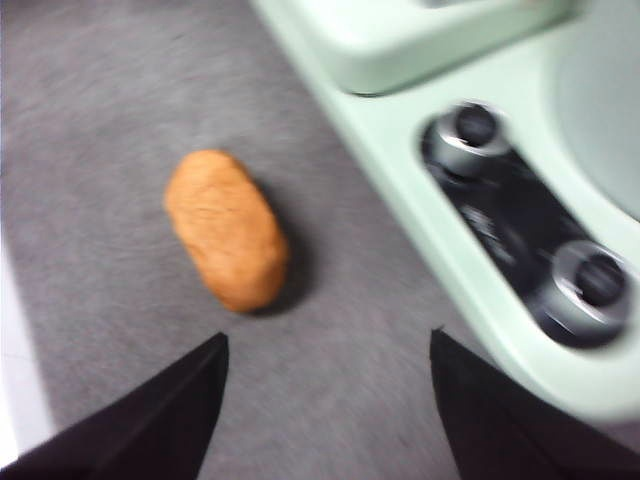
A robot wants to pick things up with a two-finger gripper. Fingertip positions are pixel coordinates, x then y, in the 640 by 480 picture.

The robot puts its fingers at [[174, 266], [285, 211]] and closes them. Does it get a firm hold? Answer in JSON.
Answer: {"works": true}

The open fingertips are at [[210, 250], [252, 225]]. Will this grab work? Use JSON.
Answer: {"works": false, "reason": "too_narrow"}

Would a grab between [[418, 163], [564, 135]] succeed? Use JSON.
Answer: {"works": false, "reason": "blocked"}

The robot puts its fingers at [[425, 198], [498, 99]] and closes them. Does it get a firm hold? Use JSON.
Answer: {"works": true}

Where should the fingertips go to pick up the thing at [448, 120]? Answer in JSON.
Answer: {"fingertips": [[407, 123], [522, 173]]}

